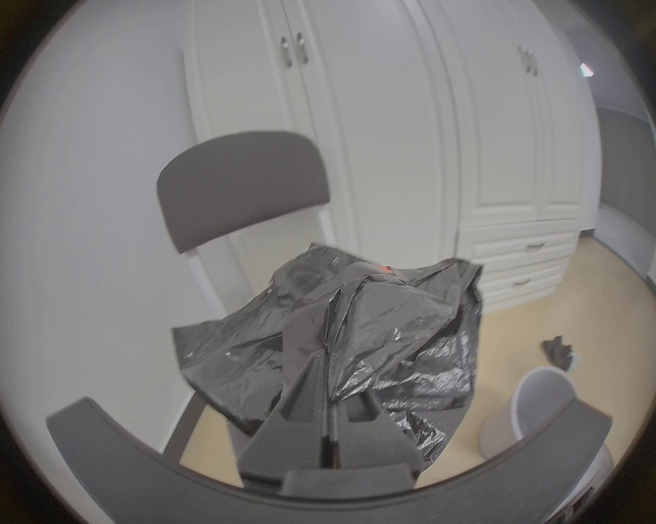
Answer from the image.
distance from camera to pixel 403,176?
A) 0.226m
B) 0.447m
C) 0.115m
B
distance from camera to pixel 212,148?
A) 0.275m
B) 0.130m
A
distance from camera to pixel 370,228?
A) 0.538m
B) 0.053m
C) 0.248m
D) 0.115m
A
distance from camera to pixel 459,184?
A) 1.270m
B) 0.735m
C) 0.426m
C
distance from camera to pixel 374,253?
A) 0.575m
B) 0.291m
A
